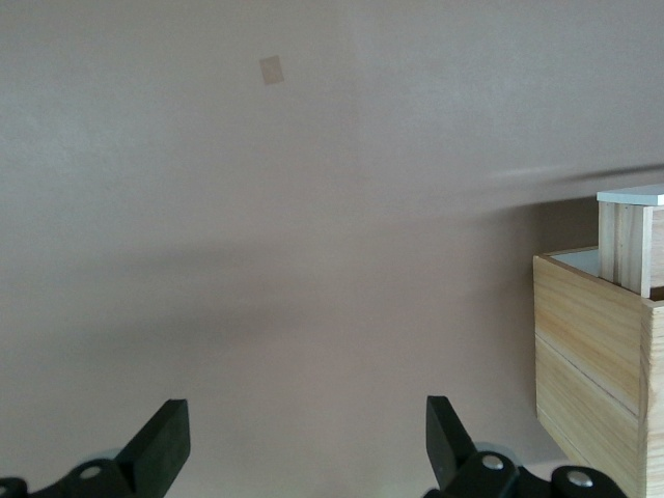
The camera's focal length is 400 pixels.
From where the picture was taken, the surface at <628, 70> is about 48.8 centimetres away.
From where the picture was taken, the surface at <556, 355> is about 51.0 centimetres away.
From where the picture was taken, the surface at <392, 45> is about 47.5 centimetres away.
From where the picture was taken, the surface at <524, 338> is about 56.4 centimetres away.
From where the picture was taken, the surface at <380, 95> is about 48.7 centimetres away.
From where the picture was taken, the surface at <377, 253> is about 53.1 centimetres away.
